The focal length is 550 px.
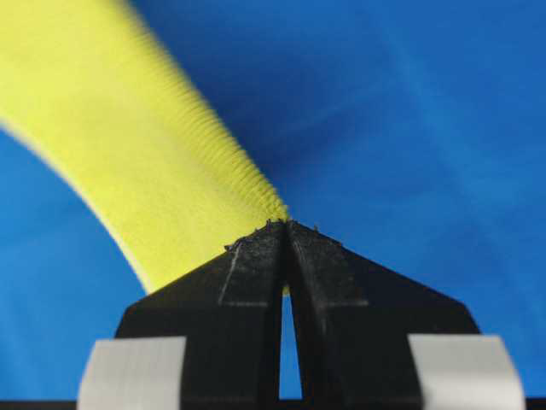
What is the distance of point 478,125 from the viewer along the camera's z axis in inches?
12.92

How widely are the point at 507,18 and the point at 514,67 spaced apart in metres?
0.031

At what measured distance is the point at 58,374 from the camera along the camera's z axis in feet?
1.008

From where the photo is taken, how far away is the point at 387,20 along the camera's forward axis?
0.339 metres

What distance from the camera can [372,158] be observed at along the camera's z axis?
32.2 centimetres

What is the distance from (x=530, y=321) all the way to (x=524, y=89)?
13.6cm

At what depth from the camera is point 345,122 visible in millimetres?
326

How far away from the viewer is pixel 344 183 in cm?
32.0

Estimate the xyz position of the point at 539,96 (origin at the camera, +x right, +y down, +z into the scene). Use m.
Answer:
(0.161, -0.069, 0.330)

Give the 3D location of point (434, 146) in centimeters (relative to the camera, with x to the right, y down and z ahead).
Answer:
(9.6, -3.9, 32.3)

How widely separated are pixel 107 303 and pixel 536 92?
279 mm

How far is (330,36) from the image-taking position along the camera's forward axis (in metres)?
0.338

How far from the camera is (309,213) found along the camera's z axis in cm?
31.8

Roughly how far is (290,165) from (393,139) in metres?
0.062

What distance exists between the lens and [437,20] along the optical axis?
0.335 m

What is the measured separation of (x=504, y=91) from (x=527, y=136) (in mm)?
30

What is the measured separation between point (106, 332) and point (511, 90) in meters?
0.274

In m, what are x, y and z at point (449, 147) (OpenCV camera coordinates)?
(0.105, -0.039, 0.326)
